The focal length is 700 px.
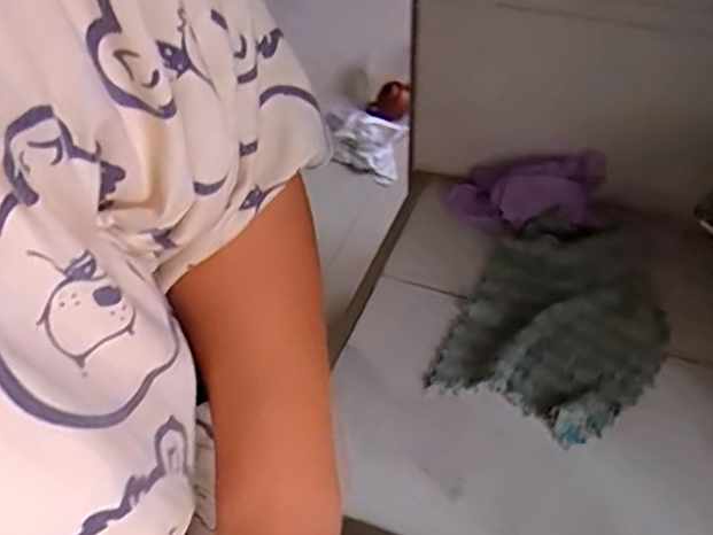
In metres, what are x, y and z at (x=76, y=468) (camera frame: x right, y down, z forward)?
(-0.089, 0.064, 0.223)

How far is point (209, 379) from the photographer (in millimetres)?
321

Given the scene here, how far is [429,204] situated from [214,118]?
0.41 metres

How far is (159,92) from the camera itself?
23.1 cm

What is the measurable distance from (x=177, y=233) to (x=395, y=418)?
0.915ft

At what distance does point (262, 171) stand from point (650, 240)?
392mm

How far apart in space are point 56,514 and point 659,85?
1.868 ft

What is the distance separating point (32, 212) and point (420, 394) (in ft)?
1.21

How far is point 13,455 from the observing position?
0.21 metres

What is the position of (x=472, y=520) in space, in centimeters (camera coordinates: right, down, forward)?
(7.7, 16.8, 46.5)

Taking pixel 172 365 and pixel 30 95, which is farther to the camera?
pixel 172 365

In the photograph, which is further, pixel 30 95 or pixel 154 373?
pixel 154 373

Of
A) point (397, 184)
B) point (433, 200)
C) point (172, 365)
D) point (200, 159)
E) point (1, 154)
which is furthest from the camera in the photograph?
point (397, 184)

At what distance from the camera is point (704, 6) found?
0.50 metres

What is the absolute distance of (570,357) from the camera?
21.02 inches

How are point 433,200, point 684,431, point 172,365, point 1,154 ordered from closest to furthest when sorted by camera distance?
point 1,154 < point 172,365 < point 684,431 < point 433,200

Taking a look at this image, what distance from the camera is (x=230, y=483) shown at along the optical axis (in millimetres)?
296

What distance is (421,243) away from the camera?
2.049 feet

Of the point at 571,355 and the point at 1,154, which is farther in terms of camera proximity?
the point at 571,355

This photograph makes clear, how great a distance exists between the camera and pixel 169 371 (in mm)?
291

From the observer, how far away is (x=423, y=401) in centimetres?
52.4

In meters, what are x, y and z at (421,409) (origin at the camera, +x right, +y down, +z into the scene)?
(0.049, 0.105, 0.521)

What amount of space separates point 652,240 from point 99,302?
1.589ft
